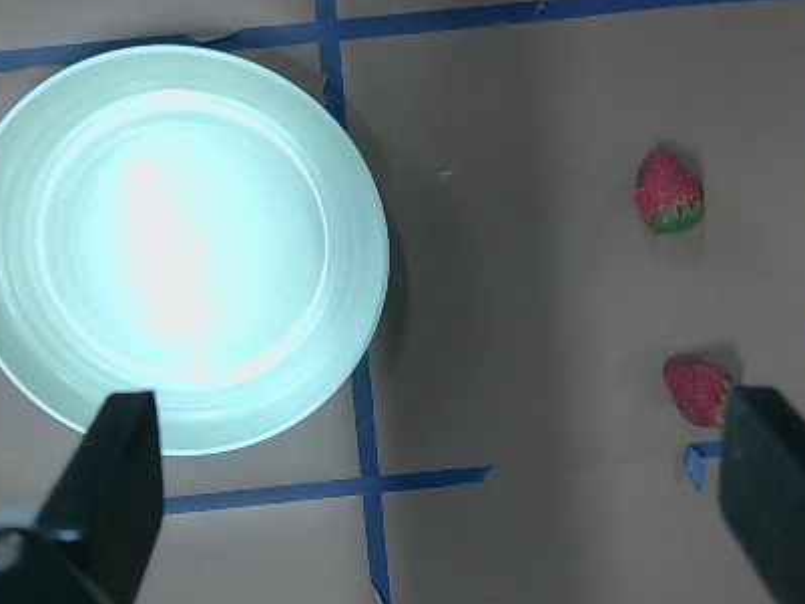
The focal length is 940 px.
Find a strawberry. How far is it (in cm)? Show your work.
Position in the image: (669, 191)
Edges: (650, 157), (686, 229)
Span in pixels = √((686 - 650)² + (229 - 157)²) = 80 px
Physical span ≈ 3.9 cm
Depth = focal length × physical span / span in pixels = 940 × 3.9 / 80 = 45.8 cm
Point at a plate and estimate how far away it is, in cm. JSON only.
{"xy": [175, 221], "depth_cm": 45.2}
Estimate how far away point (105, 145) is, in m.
0.44
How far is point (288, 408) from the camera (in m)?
0.46
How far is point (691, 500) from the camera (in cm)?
50.3
